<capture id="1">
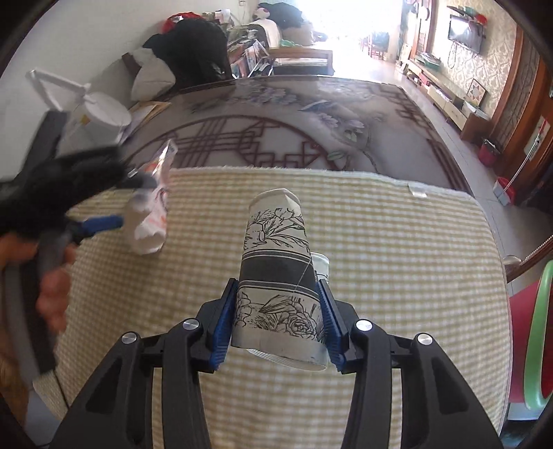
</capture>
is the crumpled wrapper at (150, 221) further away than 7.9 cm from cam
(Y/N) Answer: Y
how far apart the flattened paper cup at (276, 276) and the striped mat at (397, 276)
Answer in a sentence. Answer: The striped mat at (397, 276) lies at a distance from the flattened paper cup at (276, 276) of about 14.8 cm.
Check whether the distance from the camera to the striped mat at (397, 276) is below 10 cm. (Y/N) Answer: N
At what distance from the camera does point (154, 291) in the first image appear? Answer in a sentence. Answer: From where the picture was taken, point (154, 291) in the first image is about 19.5 cm away.
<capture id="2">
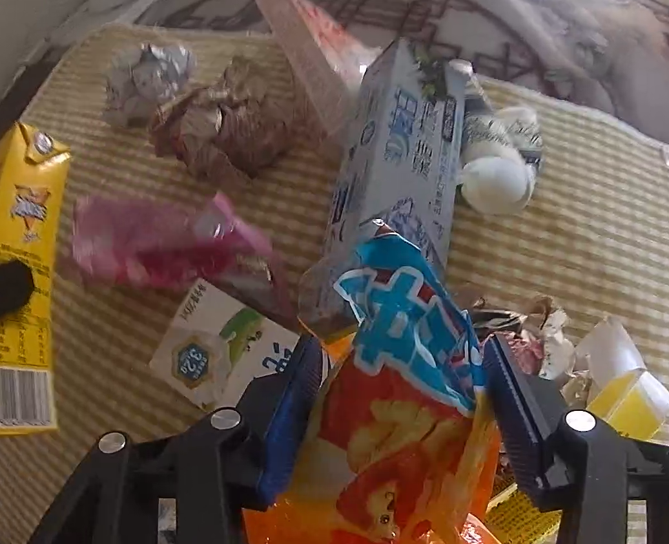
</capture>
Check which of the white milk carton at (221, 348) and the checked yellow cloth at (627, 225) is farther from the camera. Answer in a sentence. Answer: Comparing the checked yellow cloth at (627, 225) and the white milk carton at (221, 348), the more distant object is the checked yellow cloth.
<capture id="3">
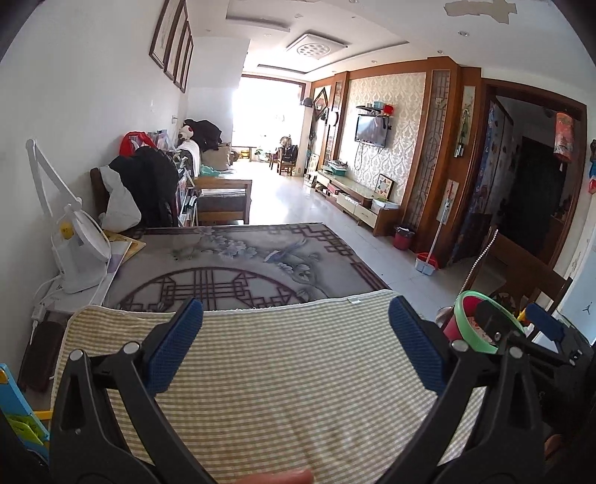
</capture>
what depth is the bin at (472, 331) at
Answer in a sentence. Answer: Measured from the camera, the bin at (472, 331) is 34.0 cm away.
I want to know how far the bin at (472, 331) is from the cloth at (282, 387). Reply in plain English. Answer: Straight-line distance, the bin at (472, 331) to the cloth at (282, 387): 39.4 cm.
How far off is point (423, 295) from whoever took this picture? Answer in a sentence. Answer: In camera coordinates, point (423, 295) has a depth of 172.7 cm.
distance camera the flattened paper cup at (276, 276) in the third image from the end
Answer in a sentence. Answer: Measured from the camera, the flattened paper cup at (276, 276) in the third image from the end is 9.6 cm away.
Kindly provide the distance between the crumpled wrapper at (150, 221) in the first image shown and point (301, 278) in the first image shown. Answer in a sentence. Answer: As the crow flies, the crumpled wrapper at (150, 221) in the first image shown to point (301, 278) in the first image shown is 17.4 cm.
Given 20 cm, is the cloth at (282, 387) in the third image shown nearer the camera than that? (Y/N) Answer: N
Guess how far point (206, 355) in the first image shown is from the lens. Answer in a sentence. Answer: The distance between the lens and point (206, 355) in the first image shown is 6.3 cm.
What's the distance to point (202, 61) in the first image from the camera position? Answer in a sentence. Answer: Seen from the camera, point (202, 61) in the first image lies at a depth of 52.7 cm.
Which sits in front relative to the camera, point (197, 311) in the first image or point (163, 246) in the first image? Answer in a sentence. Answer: In the depth comparison of point (197, 311) in the first image and point (163, 246) in the first image, the closer one is point (197, 311) in the first image.
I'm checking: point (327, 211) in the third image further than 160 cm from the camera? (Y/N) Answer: Y
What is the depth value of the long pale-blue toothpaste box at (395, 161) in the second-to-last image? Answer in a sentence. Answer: Measured from the camera, the long pale-blue toothpaste box at (395, 161) in the second-to-last image is 16.7 cm away.
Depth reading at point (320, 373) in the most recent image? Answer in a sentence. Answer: The distance from the camera to point (320, 373) in the most recent image is 31.9 cm.
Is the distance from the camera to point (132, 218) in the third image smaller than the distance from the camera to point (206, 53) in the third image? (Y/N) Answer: Y
